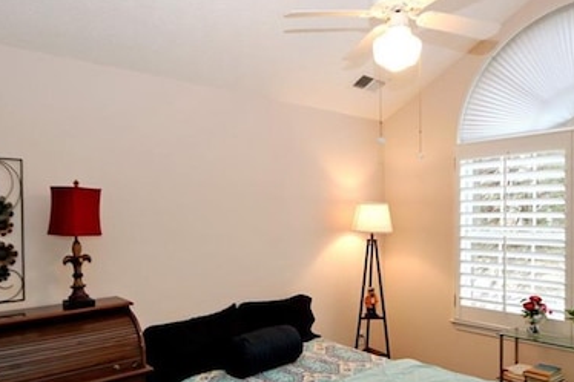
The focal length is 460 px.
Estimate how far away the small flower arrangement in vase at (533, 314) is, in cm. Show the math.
Endpoints: (535, 294), (535, 334)
Real size ~ 29.7 cm
Size in pixels = 334 - 294 = 40 px
Depth = focal length * real size / size in pixels = 460 * 29.7 / 40 = 341.6 cm
